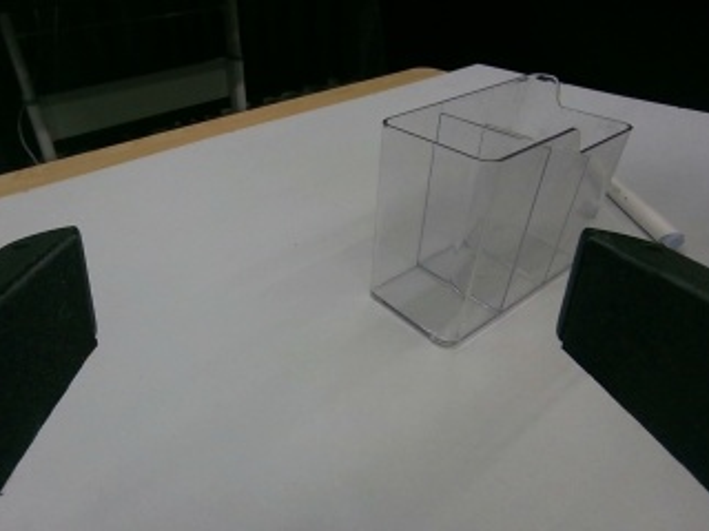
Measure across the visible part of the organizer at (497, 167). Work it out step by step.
Real span ≈ 16.4 cm
Opposite edges: (408, 322), (537, 75)
Span in the image = √((537 - 408)² + (322 - 75)²) = 279 px
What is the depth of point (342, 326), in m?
0.27
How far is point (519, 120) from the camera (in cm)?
28.7
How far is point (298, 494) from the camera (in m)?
0.19
